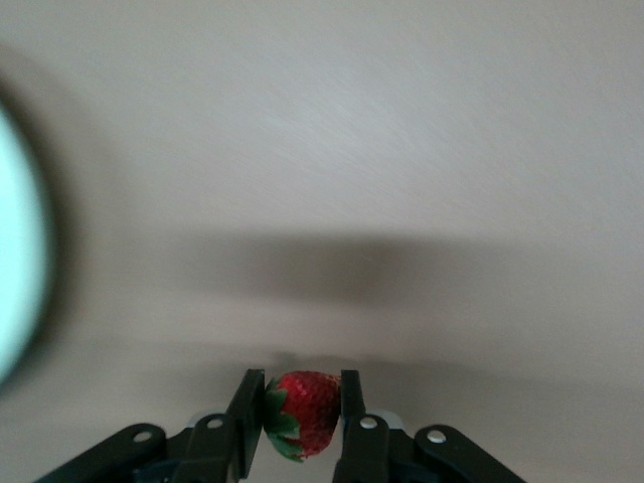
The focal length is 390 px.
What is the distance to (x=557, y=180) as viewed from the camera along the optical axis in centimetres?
16.8

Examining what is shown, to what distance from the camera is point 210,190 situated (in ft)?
0.58

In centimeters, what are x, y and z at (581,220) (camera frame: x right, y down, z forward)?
(11.2, -1.1, 17.0)

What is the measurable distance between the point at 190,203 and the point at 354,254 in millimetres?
79

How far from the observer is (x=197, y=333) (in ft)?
0.61

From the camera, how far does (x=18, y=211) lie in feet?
0.55

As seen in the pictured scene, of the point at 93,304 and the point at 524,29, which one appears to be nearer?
the point at 524,29

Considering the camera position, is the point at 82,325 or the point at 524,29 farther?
the point at 82,325

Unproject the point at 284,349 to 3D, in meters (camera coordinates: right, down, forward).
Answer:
(-0.019, 0.049, 0.186)

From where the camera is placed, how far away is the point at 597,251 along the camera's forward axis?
0.561ft

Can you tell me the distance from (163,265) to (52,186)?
63 mm

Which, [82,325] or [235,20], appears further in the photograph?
[82,325]

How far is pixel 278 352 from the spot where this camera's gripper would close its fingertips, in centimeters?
2.7

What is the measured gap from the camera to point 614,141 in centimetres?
16.5

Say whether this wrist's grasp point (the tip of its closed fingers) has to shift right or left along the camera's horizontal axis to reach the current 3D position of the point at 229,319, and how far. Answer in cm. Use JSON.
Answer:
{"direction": "left", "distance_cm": 3.5}

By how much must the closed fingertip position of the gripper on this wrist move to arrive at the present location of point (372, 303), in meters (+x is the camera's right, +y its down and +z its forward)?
(0.032, -0.036, 0.016)

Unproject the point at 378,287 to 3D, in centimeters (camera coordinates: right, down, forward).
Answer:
(2.5, 1.9, 17.9)

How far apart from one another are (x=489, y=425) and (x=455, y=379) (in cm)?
2.8

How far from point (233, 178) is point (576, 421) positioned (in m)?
0.20

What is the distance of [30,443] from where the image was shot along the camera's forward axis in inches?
7.88

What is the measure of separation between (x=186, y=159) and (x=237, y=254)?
49 millimetres

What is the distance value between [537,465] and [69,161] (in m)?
0.26

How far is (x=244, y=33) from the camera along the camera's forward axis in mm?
169

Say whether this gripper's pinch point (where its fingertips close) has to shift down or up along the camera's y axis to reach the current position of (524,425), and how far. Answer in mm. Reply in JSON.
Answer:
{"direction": "down", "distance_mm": 23}

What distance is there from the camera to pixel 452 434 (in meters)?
0.11
